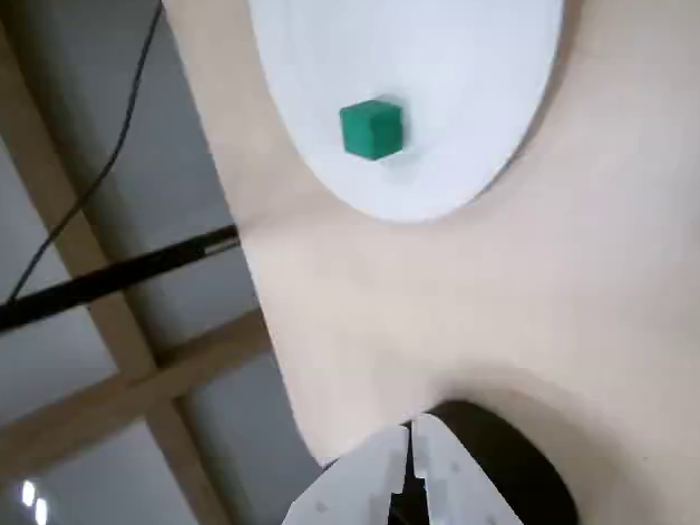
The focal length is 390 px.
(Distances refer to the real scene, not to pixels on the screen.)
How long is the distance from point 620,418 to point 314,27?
8.11 inches

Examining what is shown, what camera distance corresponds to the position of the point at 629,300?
0.446ft

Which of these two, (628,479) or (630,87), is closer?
(630,87)

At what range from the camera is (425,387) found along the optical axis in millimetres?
225

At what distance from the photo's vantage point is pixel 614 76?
0.379 ft

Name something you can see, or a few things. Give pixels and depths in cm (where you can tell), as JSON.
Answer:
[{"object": "cube", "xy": [371, 130], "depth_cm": 15.5}, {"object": "plate", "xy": [470, 60]}]

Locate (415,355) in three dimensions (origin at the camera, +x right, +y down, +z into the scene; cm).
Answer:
(3.7, 5.3, 22.0)

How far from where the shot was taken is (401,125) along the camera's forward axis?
166 mm

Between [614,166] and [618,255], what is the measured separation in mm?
29

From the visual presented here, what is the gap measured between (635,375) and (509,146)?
9.3 cm

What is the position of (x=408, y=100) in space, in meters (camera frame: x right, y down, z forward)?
(0.023, -0.064, 0.160)

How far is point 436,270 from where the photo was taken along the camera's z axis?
7.38 inches

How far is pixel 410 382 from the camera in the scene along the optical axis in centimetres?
23.2

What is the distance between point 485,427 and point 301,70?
19.6 centimetres

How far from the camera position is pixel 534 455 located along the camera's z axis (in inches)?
7.26

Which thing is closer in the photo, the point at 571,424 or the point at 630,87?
the point at 630,87

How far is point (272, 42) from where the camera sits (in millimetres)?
198

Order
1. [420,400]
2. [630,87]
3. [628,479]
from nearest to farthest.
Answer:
[630,87] → [628,479] → [420,400]
